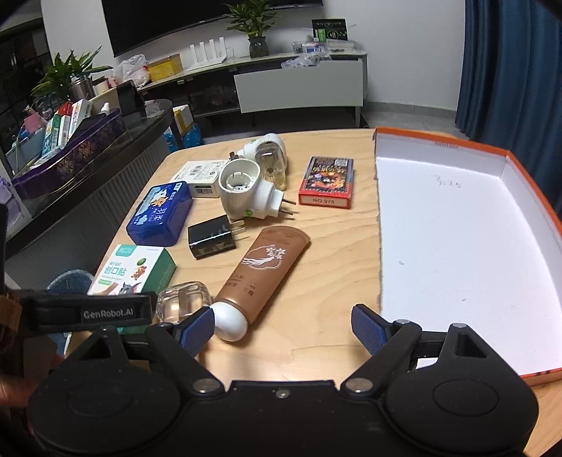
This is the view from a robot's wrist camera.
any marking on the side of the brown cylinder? Yes, there's a pale line-drawn logo printed on its side.
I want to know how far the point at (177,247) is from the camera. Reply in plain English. From the viewpoint of this photo, the point at (177,247) is 0.273 metres away.
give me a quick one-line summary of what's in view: A wooden table holds small boxes, a brown cylinder with a white end, other small items and a large white tray with an orange rim, with black gripper parts in the foreground and shelves, plants and a blue curtain behind.
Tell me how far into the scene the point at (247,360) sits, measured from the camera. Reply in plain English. The camera depth at the point at (247,360) is 0.181 metres.
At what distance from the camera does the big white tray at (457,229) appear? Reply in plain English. The camera is separated from the big white tray at (457,229) by 0.238 metres.
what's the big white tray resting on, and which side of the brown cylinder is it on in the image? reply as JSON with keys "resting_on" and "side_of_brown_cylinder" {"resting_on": "wooden table", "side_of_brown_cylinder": "right"}
